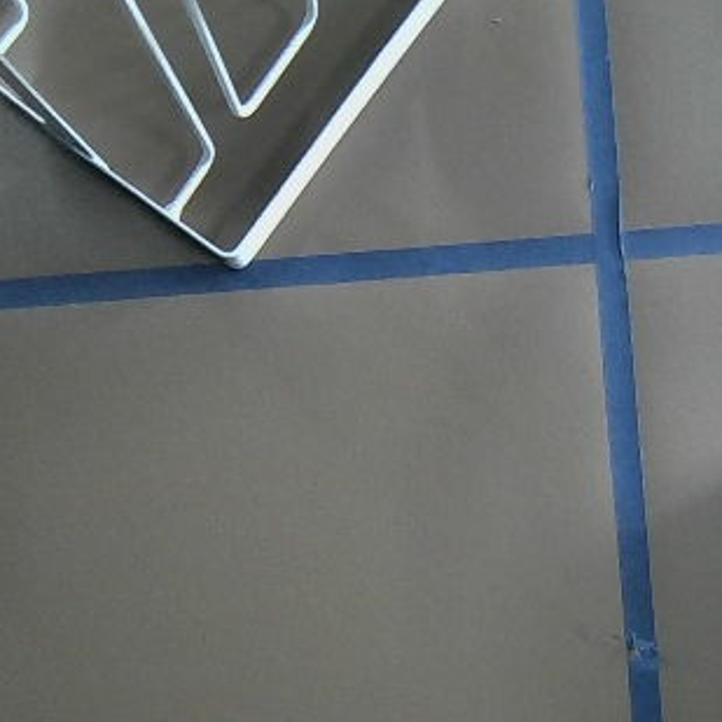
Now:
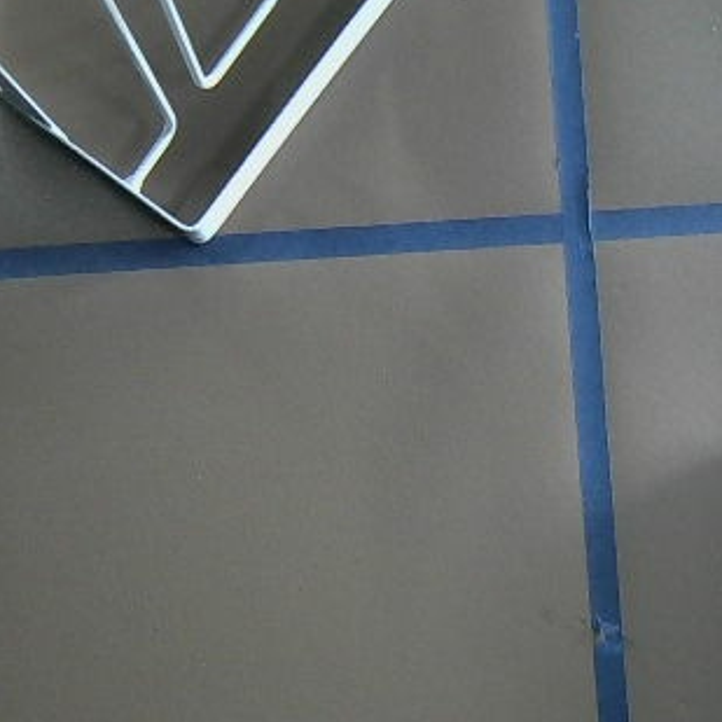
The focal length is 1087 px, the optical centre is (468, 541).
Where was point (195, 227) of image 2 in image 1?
[233, 253]
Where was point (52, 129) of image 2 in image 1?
[93, 159]
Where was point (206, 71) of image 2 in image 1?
[243, 99]
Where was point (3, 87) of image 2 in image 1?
[45, 119]
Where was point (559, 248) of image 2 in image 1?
[591, 268]
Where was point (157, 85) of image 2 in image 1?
[195, 114]
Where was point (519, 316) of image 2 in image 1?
[552, 336]
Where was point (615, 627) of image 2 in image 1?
[649, 644]
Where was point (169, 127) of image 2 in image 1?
[207, 155]
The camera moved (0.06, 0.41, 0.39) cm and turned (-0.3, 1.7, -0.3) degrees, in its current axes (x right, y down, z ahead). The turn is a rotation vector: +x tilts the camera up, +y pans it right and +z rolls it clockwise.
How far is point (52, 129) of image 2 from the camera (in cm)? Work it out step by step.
Match in image 1: (93, 159)
Lens distortion: small
Without the rotation = (93, 159) rotated by (0.3, -1.7, 0.3) degrees = (58, 146)
Shift in y = 146 - 129 = 17 px
Pixels from centre = 146 - 541 = -395 px
Depth = (focal length × move down - pixels from centre × move ahead) / shift = (1087 × 0.41 - (-395) × 0.39) / 17 = (445.67 - (-154.05)) / 17 = 599.72 / 17 = 35.3 cm
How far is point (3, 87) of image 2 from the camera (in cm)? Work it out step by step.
Match in image 1: (45, 119)
Lens distortion: small
Without the rotation = (45, 119) rotated by (0.3, -1.7, 0.3) degrees = (9, 105)
Shift in y = 105 - 87 = 18 px
Pixels from centre = 105 - 541 = -436 px
Depth = (focal length × move down - pixels from centre × move ahead) / shift = (1087 × 0.41 - (-436) × 0.39) / 18 = (445.67 - (-170.04)) / 18 = 615.71 / 18 = 34.2 cm
